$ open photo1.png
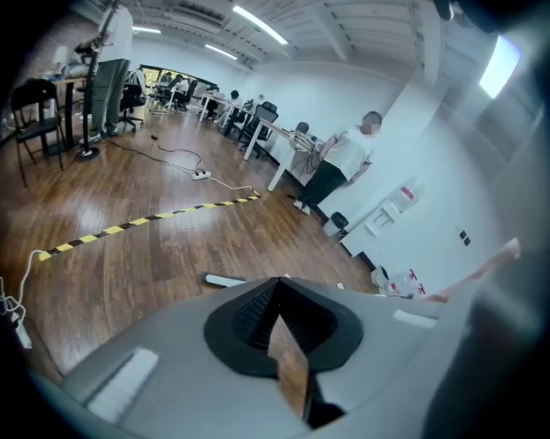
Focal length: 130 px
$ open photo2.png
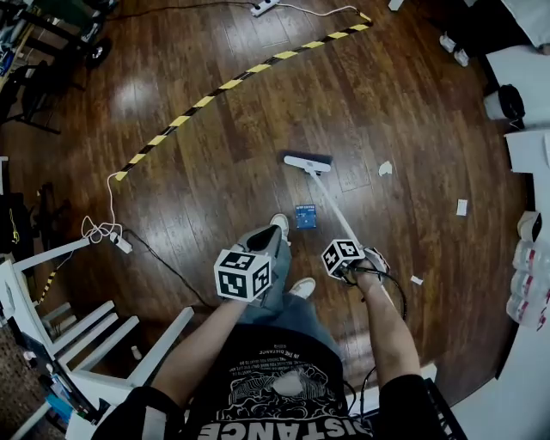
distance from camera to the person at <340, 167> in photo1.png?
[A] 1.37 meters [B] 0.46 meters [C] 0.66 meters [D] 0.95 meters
[A] 1.37 meters
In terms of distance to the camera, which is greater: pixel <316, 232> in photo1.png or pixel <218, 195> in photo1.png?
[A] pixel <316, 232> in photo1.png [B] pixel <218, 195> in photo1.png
[A] pixel <316, 232> in photo1.png
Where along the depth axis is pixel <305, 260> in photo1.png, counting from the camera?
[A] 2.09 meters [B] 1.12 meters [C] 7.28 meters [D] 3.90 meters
[B] 1.12 meters
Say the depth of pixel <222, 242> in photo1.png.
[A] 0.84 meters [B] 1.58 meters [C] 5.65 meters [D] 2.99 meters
[A] 0.84 meters
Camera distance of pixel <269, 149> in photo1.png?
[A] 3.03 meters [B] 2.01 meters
[A] 3.03 meters
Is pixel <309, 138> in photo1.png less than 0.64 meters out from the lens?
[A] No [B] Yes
[A] No
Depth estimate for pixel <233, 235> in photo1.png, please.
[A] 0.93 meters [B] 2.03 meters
[A] 0.93 meters
